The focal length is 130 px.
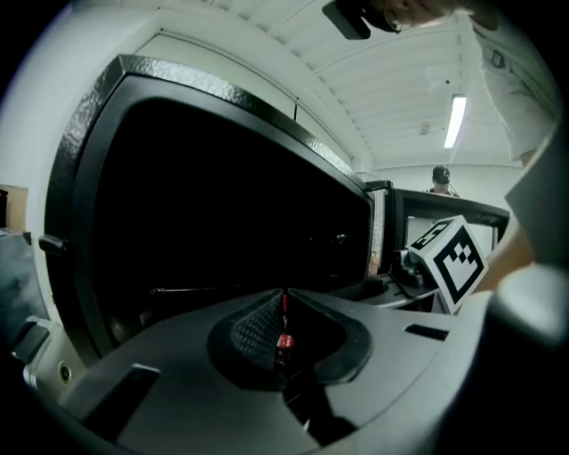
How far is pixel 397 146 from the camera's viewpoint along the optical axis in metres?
2.021

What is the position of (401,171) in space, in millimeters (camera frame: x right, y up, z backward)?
(2689, 1289, -2402)

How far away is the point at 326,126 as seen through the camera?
171.0 centimetres

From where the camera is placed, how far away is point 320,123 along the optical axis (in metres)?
1.611

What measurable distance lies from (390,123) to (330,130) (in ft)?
3.646

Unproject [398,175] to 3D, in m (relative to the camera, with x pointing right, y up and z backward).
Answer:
(2.628, 1.186, -2.451)

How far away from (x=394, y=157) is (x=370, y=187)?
359.5 cm

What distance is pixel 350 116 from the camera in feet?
5.587

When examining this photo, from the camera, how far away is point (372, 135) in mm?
1985

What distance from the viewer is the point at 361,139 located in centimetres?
213.2

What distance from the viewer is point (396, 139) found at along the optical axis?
6.146 ft

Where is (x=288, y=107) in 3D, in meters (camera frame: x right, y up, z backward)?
(0.038, 1.360, -1.226)

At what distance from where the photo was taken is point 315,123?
1.564 m

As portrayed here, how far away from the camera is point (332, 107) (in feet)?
4.733

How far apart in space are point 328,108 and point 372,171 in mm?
2096
